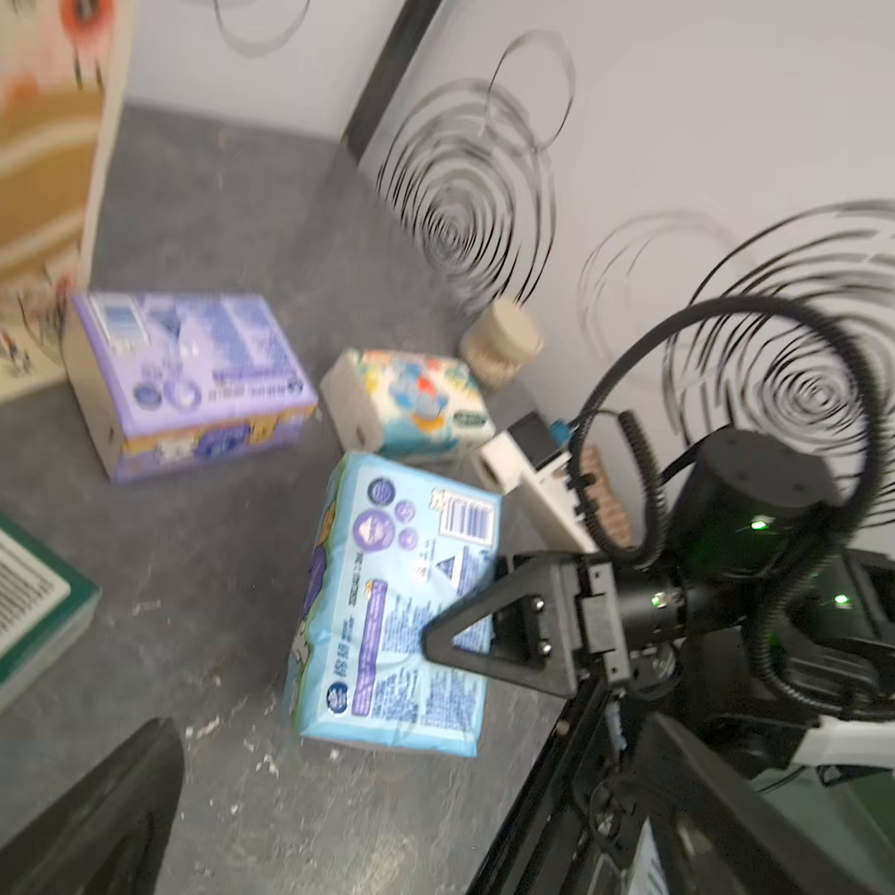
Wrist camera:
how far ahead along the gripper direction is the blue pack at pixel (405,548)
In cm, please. 15.6 cm
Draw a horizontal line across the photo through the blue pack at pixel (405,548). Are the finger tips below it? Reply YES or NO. YES
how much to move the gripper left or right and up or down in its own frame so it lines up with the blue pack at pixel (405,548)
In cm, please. left by 0.4 cm, then down by 7.6 cm
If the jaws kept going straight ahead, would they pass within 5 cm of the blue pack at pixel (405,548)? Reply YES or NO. NO
